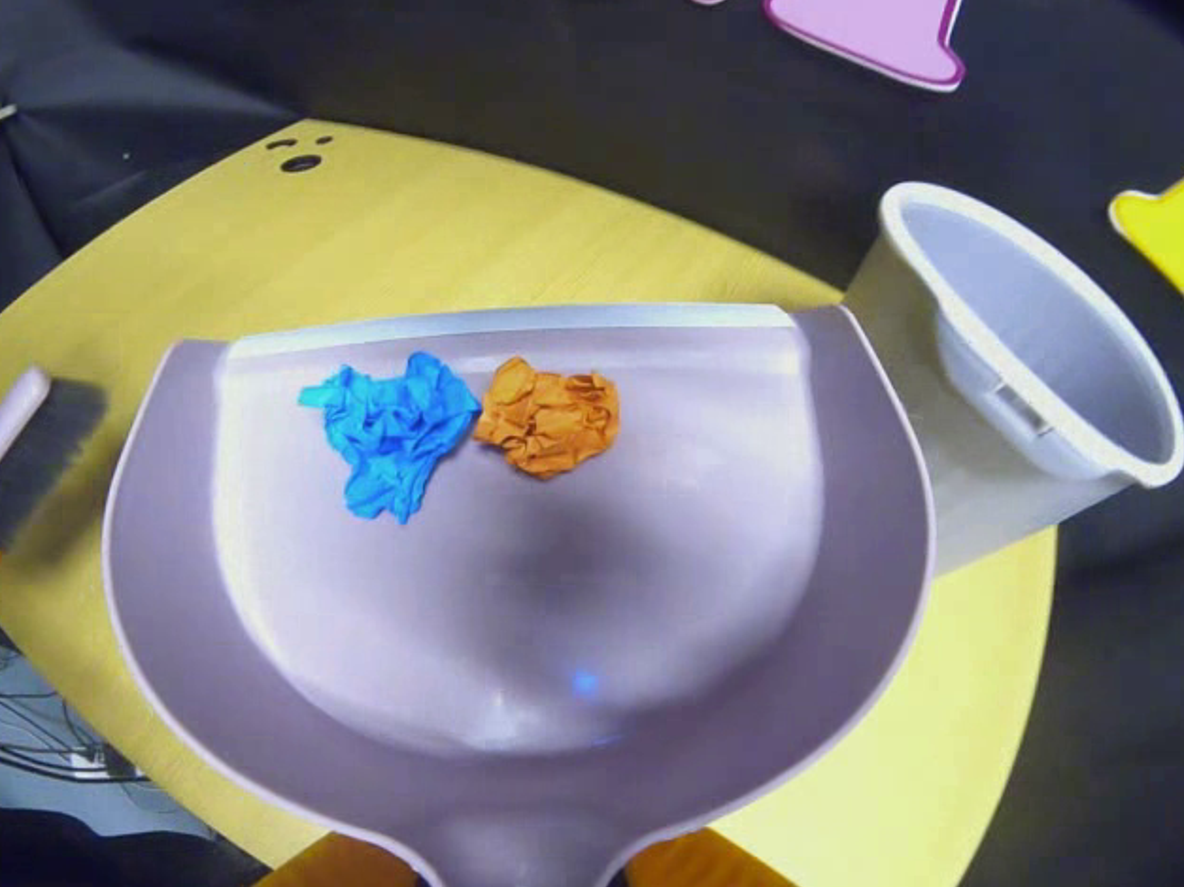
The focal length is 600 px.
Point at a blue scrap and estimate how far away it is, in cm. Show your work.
Location: (393, 418)
Endpoints: (346, 458), (474, 397)
Size in the image = √((474 - 346)² + (458 - 397)²) = 142 px
Physical size ≈ 3.9 cm
Depth = focal length · physical size / size in the image = 600 · 3.9 / 142 = 16.5 cm
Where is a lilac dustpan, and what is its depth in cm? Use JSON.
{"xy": [510, 682], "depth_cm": 14.0}
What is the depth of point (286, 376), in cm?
16.7
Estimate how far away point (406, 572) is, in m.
0.150
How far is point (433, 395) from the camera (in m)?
0.158
